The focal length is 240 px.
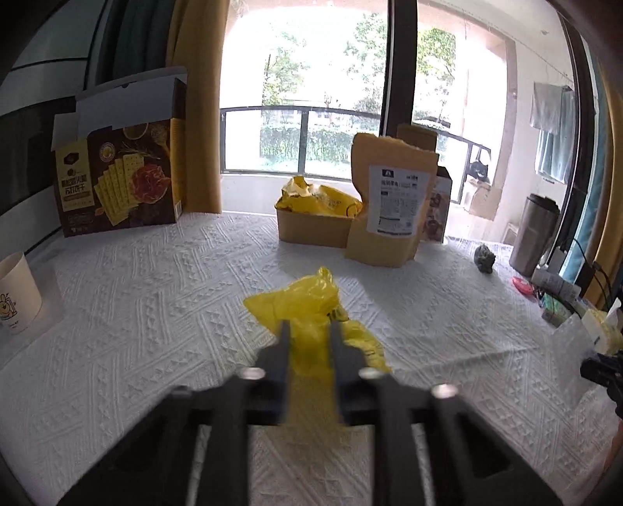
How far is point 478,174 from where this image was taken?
1635 millimetres

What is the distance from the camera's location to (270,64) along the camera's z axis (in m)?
1.58

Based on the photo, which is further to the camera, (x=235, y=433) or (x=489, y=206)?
(x=489, y=206)

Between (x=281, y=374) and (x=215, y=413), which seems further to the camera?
(x=281, y=374)

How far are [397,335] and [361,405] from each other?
0.18 m

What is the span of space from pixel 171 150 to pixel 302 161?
5.839 ft

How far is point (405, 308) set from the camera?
269mm

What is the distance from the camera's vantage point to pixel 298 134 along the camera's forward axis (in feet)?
6.15

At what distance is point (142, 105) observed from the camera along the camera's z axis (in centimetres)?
31.1

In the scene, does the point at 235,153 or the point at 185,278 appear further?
the point at 235,153

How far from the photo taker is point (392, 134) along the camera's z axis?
1.705ft

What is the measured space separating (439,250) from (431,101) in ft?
6.82

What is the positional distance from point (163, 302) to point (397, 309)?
278mm

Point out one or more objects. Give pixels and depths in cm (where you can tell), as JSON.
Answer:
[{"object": "white textured tablecloth", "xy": [155, 311], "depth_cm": 22.8}, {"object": "crumpled yellow plastic bag", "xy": [307, 307]}]

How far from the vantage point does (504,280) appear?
0.33 metres

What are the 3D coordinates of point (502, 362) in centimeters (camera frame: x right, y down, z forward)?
(21.9, 10.9, 18.5)

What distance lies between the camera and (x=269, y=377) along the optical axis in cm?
7.8

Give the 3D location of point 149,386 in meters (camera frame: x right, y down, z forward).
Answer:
(-0.136, 0.103, 0.152)
